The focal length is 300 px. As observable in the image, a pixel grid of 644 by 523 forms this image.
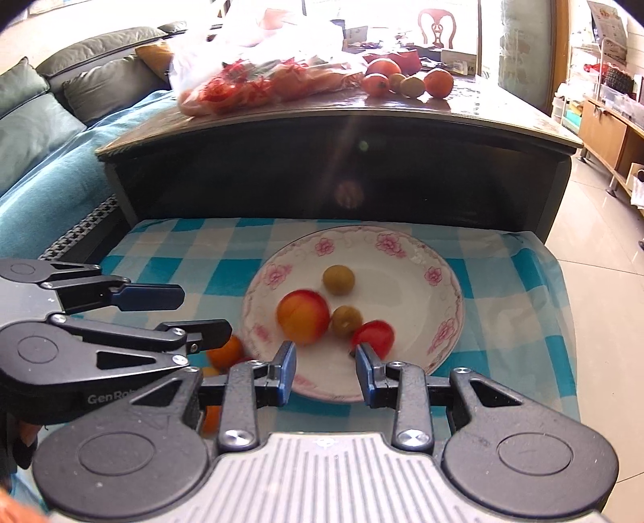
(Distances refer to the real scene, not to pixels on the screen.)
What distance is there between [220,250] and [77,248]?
0.273 meters

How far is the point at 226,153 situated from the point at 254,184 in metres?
0.050

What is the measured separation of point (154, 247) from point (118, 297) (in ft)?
0.791

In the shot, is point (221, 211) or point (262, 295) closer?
point (262, 295)

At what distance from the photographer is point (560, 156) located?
21.3cm

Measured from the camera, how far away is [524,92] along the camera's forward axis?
65.79 inches

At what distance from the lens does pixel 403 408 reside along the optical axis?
0.231 ft

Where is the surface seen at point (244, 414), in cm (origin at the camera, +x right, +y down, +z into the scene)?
(-1.9, 3.2, 6.5)

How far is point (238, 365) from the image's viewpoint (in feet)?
0.311

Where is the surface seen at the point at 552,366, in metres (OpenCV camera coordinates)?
(0.176, 0.068, 0.176)

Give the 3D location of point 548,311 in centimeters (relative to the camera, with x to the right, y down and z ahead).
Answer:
(19.4, 2.8, 20.7)

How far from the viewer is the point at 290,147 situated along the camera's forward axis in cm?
28.9

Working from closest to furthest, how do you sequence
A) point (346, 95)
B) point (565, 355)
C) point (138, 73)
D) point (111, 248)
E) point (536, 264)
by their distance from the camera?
point (565, 355)
point (536, 264)
point (346, 95)
point (111, 248)
point (138, 73)

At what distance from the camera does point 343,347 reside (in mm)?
229

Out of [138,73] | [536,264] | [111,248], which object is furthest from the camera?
[138,73]

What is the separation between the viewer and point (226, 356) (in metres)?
0.218

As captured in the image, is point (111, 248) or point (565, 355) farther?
point (111, 248)

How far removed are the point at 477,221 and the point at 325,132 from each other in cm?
19.2

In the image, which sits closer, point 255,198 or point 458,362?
point 458,362

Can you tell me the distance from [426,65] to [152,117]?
0.545 metres

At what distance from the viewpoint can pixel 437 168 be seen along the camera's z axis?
0.271 m

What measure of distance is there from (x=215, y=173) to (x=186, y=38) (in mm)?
191

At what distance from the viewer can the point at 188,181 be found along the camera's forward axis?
352 millimetres
